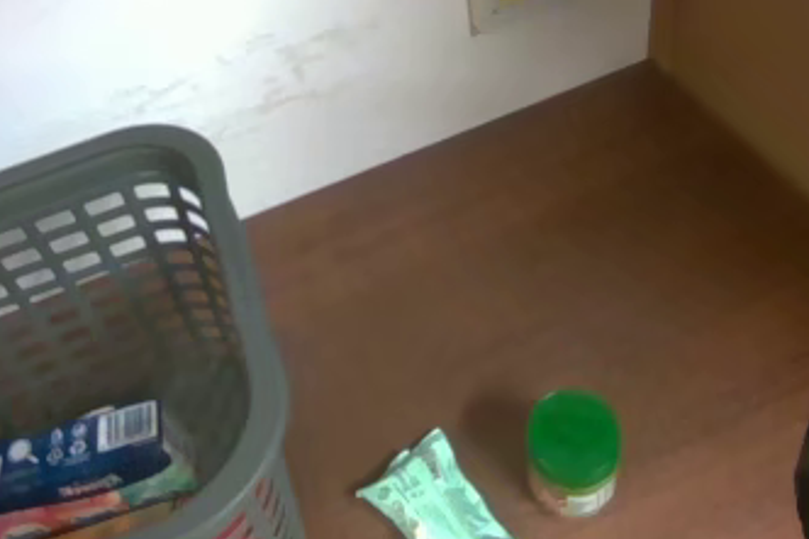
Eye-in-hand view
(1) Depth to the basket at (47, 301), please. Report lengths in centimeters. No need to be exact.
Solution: Somewhere near 61 cm.
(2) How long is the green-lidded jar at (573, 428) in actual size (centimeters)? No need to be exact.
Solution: Roughly 9 cm.
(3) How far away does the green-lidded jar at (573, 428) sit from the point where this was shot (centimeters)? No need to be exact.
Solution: Roughly 56 cm.
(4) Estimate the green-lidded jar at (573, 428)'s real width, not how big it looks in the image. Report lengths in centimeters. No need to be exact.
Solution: Around 6 cm across.
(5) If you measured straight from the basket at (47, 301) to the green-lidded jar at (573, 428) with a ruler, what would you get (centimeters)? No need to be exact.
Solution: Around 41 cm.
